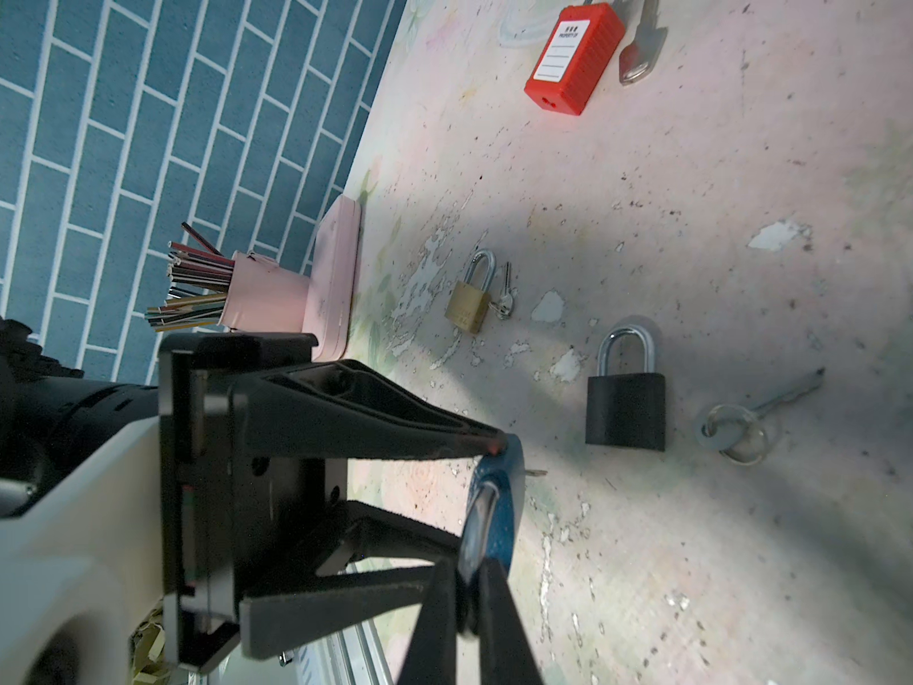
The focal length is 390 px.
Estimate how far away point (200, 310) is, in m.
0.45
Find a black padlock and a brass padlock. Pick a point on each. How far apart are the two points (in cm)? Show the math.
Black padlock: pixel (626, 409), depth ≈ 15.7 cm
Brass padlock: pixel (469, 303), depth ≈ 25.9 cm
Difference across the image ≈ 8.1 cm
Depth difference = 25.9 - 15.7 = 10.2 cm
Straight-line distance = sqrt(difference across the image^2 + depth difference^2) = sqrt(8.1^2 + 10.2^2) = 13.0 cm
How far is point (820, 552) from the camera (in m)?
0.11
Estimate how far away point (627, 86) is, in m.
0.20
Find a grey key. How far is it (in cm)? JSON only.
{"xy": [641, 53], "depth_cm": 20.0}
